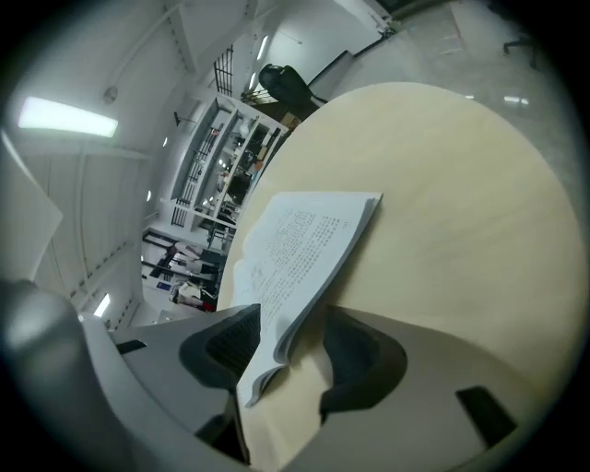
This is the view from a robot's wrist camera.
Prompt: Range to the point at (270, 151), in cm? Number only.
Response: 213.2

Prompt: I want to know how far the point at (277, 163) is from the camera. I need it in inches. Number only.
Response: 19.5

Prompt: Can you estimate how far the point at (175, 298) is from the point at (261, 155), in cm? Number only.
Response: 462.0

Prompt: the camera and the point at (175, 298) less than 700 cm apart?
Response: Yes

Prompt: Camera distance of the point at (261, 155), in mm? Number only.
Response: 2158

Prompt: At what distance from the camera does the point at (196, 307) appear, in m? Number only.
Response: 3.697

